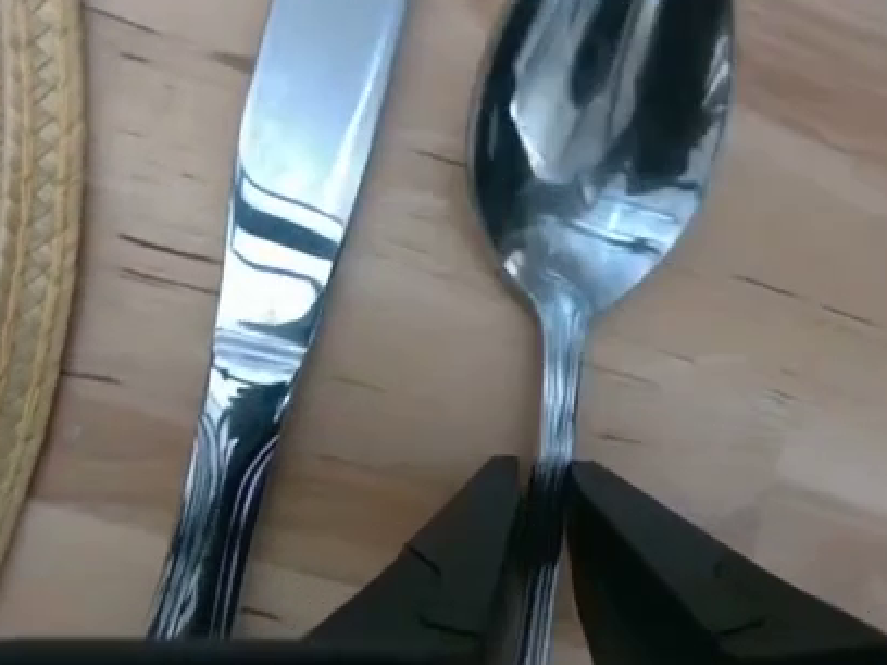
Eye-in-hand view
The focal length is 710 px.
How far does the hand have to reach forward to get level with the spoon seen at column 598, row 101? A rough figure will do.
16 mm
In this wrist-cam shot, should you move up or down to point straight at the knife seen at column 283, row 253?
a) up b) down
a
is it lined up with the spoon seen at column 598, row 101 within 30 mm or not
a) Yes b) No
b
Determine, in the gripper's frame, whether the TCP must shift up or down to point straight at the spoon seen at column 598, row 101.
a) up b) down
a
